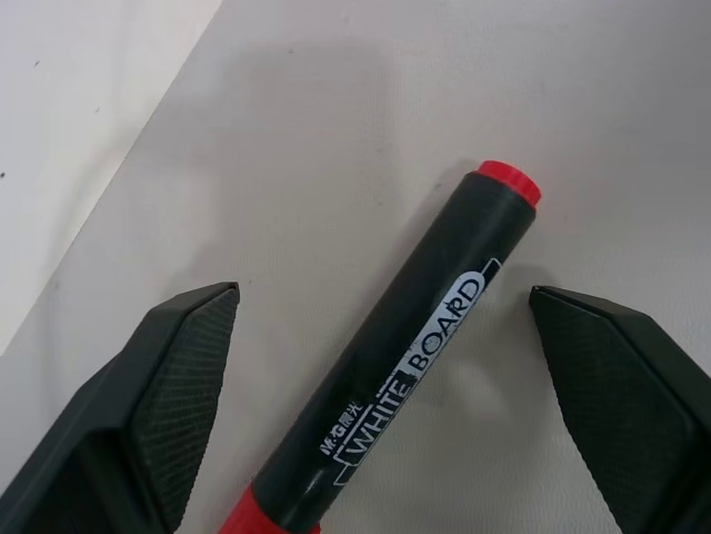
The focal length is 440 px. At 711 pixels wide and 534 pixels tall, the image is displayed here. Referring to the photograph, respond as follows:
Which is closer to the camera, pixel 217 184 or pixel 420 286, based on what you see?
pixel 420 286

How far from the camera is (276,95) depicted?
0.458ft

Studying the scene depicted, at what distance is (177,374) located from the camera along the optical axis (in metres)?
0.07

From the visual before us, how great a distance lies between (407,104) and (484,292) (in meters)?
0.06

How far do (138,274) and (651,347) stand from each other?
0.15 meters

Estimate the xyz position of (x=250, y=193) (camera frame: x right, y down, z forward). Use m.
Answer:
(-0.032, -0.024, 0.137)

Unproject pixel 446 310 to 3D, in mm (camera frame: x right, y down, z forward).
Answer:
(20, 9, 95)

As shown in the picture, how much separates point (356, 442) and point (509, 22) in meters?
0.11

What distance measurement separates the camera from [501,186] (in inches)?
3.71

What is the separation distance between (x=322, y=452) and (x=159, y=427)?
0.04 meters

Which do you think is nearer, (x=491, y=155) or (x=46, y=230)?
(x=491, y=155)

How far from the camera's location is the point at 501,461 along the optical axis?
0.327 ft

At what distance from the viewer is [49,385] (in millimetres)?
158

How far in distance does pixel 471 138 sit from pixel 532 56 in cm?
2.5

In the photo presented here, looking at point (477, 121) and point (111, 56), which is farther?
point (111, 56)

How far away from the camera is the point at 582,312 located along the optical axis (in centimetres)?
8.0

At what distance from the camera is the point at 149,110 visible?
0.531 ft

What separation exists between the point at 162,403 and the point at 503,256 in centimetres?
7.3

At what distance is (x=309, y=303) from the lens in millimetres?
122

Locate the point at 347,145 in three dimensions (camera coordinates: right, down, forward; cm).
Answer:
(-0.2, -3.6, 12.6)

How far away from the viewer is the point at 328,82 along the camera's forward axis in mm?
130
